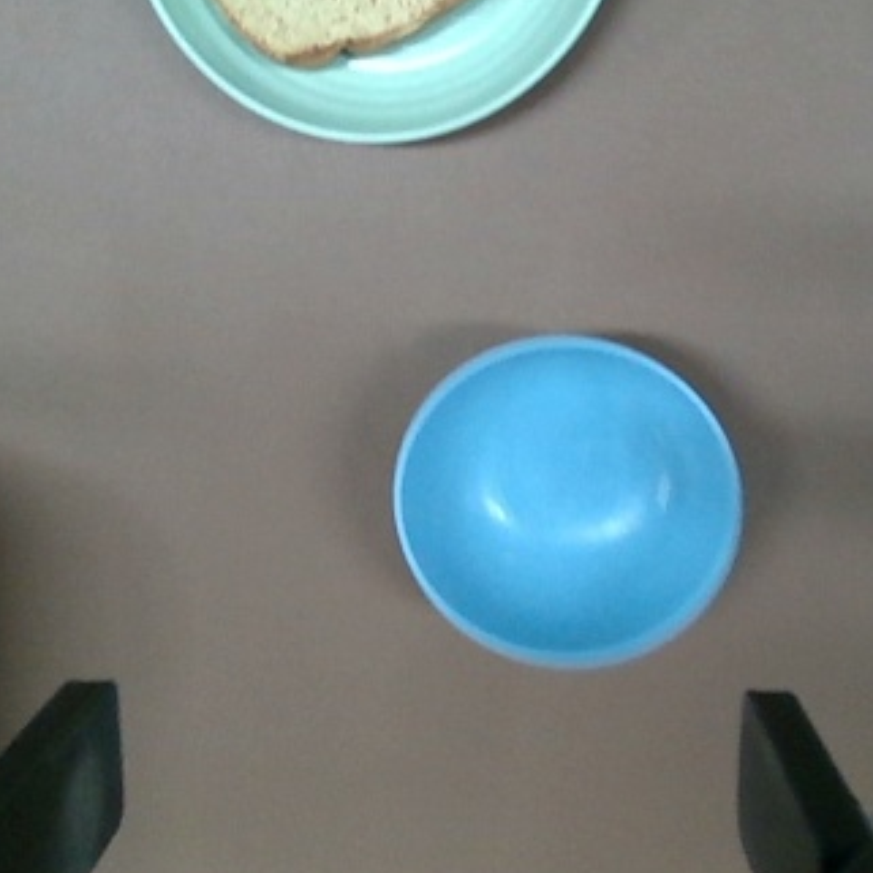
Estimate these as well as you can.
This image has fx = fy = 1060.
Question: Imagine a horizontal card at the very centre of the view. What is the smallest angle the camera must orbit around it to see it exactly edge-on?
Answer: 72°

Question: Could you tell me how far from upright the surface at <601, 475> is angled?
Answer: 84°

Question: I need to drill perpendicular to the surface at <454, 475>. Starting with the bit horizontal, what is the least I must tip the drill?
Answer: 51°

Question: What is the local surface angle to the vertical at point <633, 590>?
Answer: 43°

